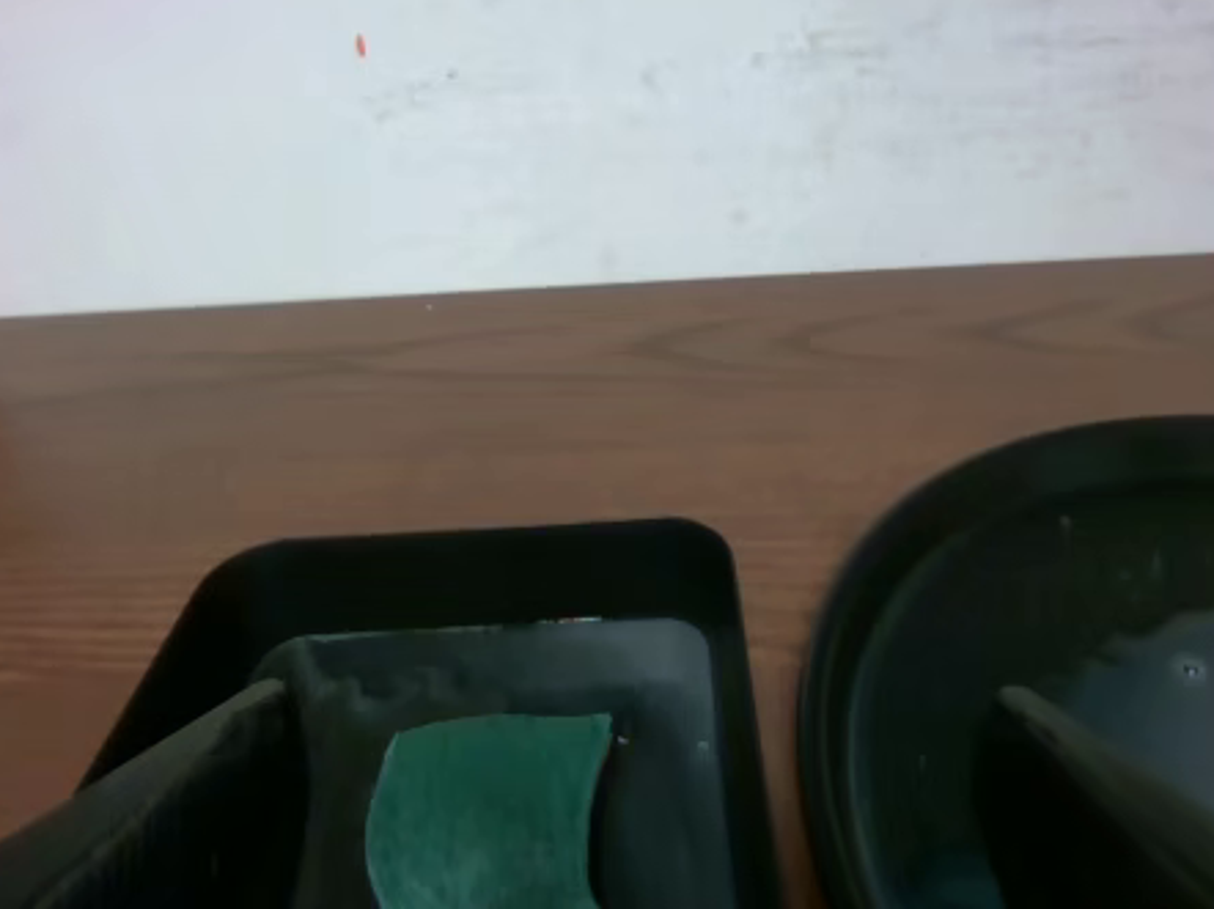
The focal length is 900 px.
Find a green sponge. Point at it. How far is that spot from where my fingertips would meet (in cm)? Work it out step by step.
Where the fingertips would meet: at (631, 732), depth ≈ 9.5 cm
Green sponge: at (479, 822), depth ≈ 23.6 cm
Ahead = object depth − fingertip depth = 23.6 − 9.5 = 14.1 cm
Right of the fingertips ≈ -4.2 cm
Down from the fingertips ≈ 7.4 cm
Distance = √(ahead² + right² + down²) = √(14.1² + (-4.2)² + 7.4²) = 16.5 cm
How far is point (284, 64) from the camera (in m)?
0.539
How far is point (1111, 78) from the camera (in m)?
0.539
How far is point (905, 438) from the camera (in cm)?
43.5
